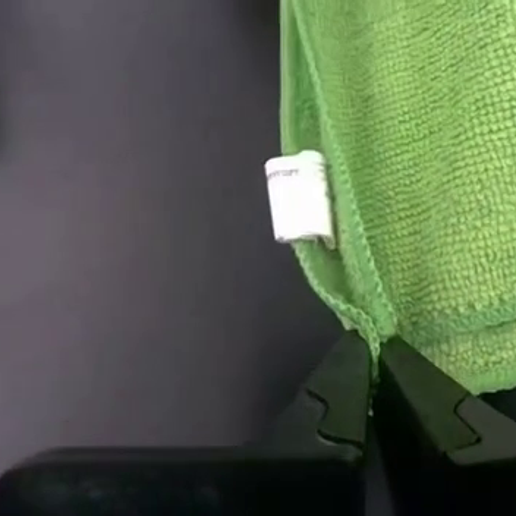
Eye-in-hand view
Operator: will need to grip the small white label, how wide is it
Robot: Around 1.5 centimeters, I'd say.
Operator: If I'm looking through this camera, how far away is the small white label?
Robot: I'd estimate 12.0 centimeters.
